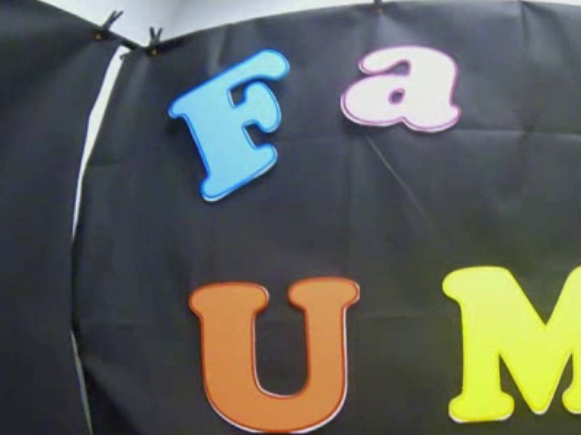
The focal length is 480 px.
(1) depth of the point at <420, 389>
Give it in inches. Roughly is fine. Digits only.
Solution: 26
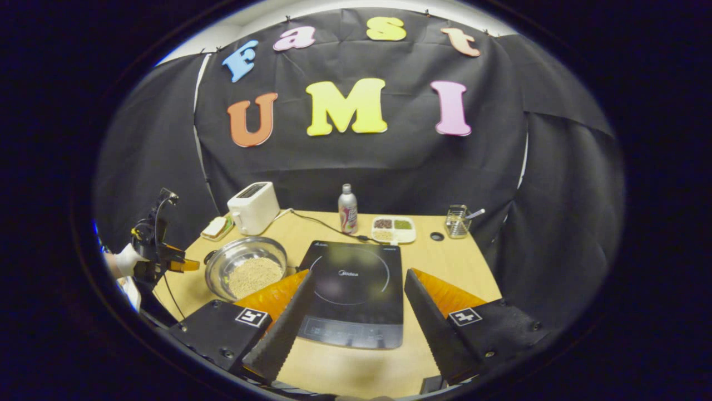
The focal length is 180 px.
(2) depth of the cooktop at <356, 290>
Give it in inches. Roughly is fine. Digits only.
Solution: 14
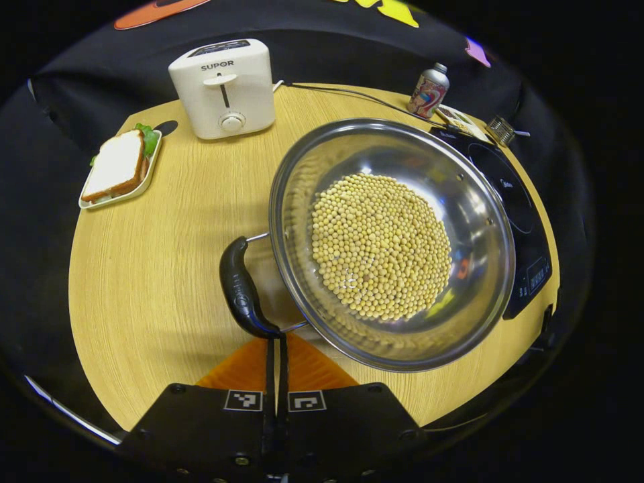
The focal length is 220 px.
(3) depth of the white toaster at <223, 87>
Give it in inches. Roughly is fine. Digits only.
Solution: 6
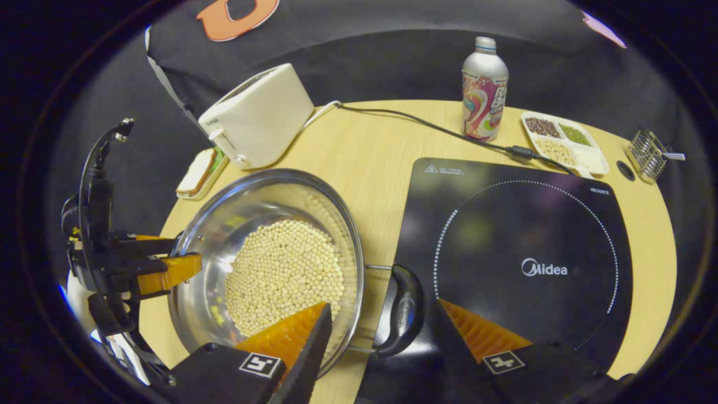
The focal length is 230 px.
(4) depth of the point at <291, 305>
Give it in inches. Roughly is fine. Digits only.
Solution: 8
